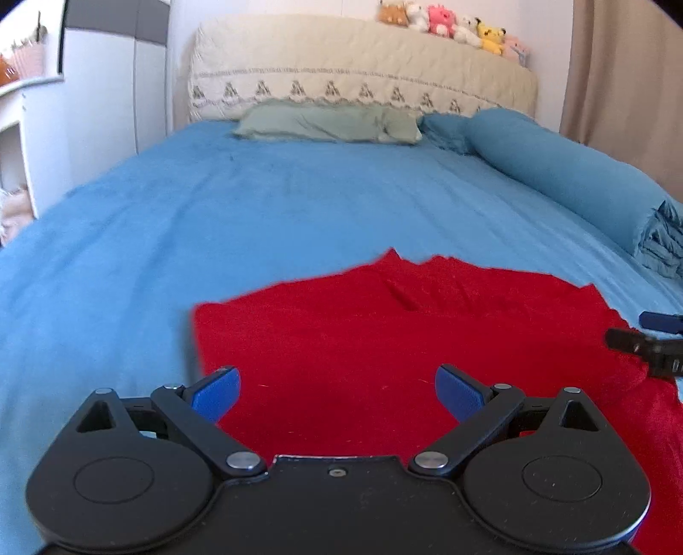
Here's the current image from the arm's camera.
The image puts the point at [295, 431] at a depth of 16.1 cm.
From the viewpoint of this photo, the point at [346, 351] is 21.3 cm away.
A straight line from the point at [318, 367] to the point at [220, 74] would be 149.7 cm long.
